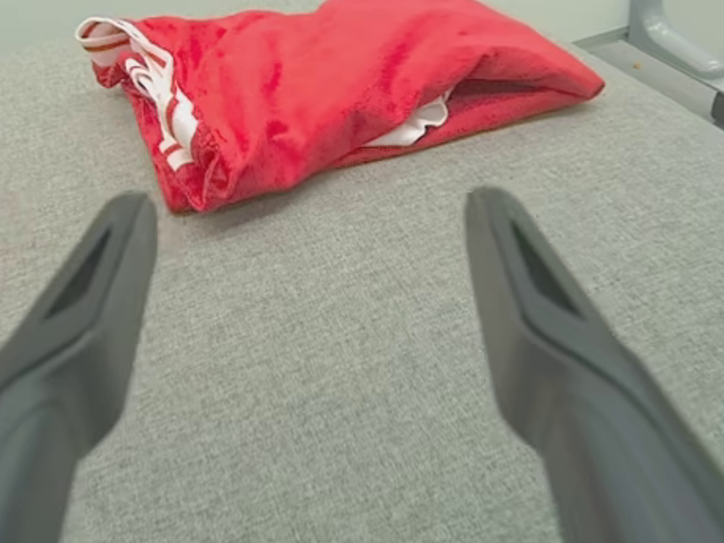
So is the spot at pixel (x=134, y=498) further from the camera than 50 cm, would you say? no
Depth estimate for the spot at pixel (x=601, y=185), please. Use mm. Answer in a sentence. The estimated depth of the spot at pixel (x=601, y=185) from the camera is 323 mm.
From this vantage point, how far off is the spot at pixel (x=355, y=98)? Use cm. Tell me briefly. The spot at pixel (x=355, y=98) sits 31.9 cm from the camera.
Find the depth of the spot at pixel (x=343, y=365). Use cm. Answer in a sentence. The range from the camera to the spot at pixel (x=343, y=365) is 25.5 cm.
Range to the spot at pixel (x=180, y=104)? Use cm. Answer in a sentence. In camera coordinates, the spot at pixel (x=180, y=104) has a depth of 28.0 cm.
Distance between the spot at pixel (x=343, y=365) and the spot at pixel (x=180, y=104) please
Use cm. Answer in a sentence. The vector from the spot at pixel (x=343, y=365) to the spot at pixel (x=180, y=104) has a length of 11.3 cm.
